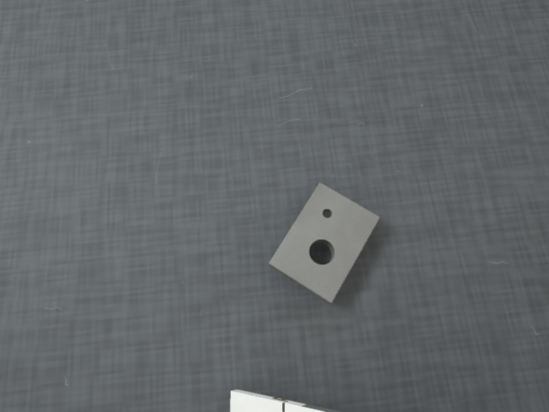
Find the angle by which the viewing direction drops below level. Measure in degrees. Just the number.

74

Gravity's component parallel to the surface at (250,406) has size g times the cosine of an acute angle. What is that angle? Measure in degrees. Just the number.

47

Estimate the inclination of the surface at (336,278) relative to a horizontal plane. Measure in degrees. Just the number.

0

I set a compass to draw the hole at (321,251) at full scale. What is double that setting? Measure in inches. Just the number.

0.7

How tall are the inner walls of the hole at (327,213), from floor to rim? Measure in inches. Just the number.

0.2

